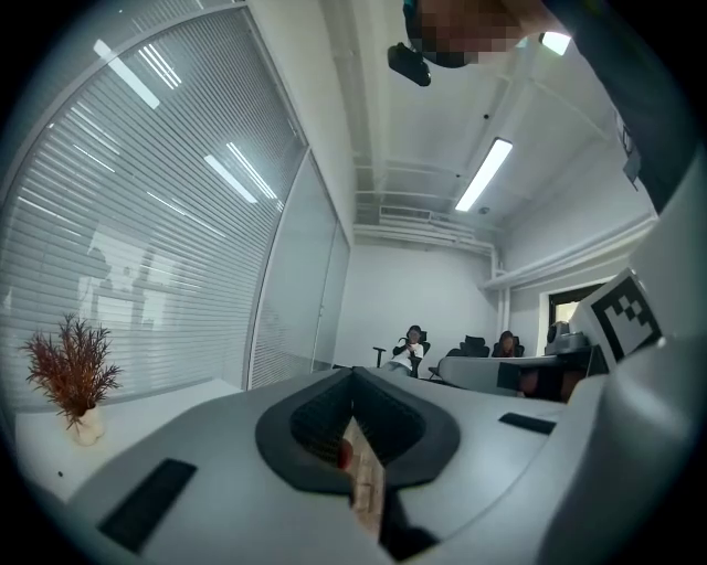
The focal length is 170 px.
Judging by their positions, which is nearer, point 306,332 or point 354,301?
point 306,332

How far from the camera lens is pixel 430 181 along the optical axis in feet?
8.099

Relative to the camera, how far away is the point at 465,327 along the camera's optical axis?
2.881m

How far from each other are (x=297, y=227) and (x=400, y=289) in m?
2.355

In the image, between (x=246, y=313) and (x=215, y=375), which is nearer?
(x=215, y=375)

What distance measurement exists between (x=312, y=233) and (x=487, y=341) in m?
3.770

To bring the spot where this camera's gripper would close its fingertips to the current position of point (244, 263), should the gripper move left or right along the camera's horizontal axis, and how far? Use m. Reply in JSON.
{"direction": "left", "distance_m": 0.561}

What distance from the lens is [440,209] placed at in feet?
9.946

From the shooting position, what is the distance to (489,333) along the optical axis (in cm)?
281.4

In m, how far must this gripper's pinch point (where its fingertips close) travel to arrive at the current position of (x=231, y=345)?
0.888

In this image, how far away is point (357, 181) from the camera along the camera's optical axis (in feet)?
9.355

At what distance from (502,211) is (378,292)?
2.912m

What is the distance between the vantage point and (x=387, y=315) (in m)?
2.996

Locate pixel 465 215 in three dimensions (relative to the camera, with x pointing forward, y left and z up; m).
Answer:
(2.878, -2.243, 1.357)

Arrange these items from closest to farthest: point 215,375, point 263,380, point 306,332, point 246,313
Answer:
point 215,375, point 246,313, point 263,380, point 306,332

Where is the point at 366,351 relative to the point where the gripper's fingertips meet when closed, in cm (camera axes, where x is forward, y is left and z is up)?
(275.2, -19.9, -118.9)

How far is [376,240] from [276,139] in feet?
9.008

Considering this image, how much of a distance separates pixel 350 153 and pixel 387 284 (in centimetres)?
232.8

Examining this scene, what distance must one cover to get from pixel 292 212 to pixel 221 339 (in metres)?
0.914

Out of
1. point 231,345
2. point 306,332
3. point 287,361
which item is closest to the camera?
point 231,345

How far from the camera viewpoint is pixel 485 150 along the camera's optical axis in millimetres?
1561

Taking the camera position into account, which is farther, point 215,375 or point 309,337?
point 309,337

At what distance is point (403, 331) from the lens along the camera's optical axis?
9.581ft

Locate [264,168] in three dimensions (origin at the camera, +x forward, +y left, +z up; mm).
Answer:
(739, 490, 625)

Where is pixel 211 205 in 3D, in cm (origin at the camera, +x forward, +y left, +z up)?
(50.5, 56.6, 30.5)

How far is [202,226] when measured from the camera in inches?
19.23

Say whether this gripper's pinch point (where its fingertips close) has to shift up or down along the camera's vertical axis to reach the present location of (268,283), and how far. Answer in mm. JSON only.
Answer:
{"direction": "up", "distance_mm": 50}
